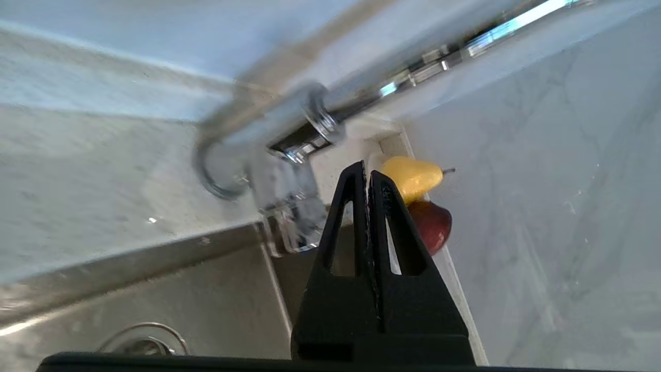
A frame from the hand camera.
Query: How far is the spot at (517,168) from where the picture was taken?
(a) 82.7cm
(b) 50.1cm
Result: (b)
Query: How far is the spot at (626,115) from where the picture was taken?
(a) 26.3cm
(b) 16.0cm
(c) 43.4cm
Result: (c)
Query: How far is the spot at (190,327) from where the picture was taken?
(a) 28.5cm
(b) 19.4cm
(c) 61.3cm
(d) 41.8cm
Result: (d)
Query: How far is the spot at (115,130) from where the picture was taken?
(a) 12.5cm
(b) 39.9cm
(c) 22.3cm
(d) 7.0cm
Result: (c)
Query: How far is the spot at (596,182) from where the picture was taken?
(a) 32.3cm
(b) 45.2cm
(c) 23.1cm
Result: (b)
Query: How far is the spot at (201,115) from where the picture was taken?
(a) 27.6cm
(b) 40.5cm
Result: (a)
